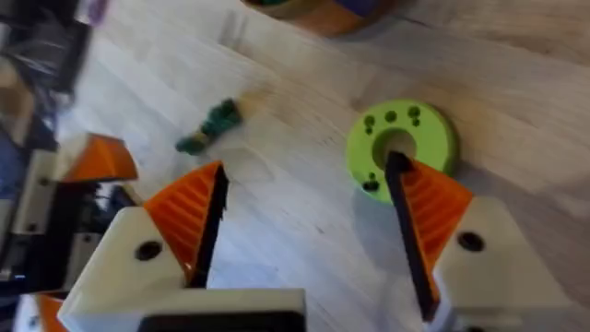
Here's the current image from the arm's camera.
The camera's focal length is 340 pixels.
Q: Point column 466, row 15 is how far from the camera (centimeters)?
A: About 28.7 cm
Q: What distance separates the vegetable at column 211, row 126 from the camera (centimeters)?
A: About 42.5 cm
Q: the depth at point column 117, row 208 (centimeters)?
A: About 55.3 cm
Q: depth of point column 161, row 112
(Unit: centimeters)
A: About 53.6 cm
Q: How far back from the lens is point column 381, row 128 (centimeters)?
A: About 29.5 cm
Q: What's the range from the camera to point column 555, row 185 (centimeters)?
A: About 23.8 cm
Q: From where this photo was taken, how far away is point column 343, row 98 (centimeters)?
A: About 34.6 cm
